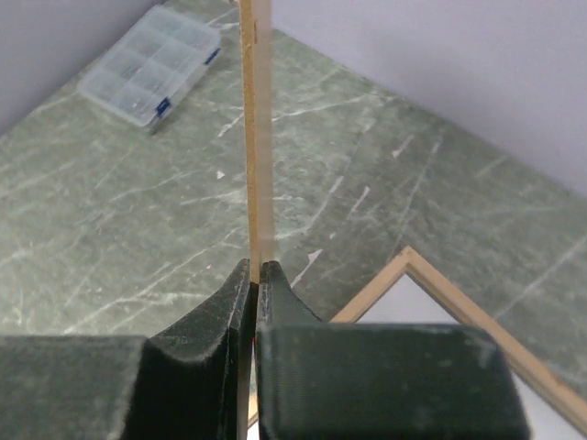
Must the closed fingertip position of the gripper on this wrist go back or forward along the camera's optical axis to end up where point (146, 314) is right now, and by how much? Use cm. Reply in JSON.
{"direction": "forward", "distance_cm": 34.0}

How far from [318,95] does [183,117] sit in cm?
21.1

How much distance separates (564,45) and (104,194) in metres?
0.583

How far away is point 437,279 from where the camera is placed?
1.600 ft

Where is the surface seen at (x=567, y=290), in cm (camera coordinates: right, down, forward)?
(33.4, 8.6, 49.7)

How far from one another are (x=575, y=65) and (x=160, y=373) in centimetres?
52.2

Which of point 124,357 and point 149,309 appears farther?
point 149,309

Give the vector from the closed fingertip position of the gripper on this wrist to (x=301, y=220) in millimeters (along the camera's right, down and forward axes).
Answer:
(22, -17, 388)

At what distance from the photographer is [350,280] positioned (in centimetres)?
50.4

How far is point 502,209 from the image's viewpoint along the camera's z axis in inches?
21.26

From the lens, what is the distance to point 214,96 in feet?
2.033

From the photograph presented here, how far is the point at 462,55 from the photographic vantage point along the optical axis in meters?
0.500

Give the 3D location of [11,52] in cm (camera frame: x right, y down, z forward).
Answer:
(-41.6, -24.7, 56.0)

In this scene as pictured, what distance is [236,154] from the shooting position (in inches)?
22.74

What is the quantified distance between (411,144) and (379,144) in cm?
4.6

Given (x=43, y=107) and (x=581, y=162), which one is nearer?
(x=581, y=162)

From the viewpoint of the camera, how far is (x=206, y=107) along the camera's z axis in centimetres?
61.1

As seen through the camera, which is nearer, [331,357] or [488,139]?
[331,357]

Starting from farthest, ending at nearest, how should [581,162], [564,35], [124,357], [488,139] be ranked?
[488,139], [581,162], [564,35], [124,357]

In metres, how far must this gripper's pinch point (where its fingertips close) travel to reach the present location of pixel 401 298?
0.380

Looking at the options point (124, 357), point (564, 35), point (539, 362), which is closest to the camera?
point (124, 357)

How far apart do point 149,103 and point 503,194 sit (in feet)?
1.682

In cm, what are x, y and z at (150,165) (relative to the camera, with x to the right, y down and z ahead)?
(-20.9, -8.0, 57.2)

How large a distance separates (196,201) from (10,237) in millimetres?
264

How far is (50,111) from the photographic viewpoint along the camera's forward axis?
614 mm

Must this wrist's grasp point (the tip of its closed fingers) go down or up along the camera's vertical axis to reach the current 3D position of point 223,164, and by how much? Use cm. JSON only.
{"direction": "up", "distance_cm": 9.8}

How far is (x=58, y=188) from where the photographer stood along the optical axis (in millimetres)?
561
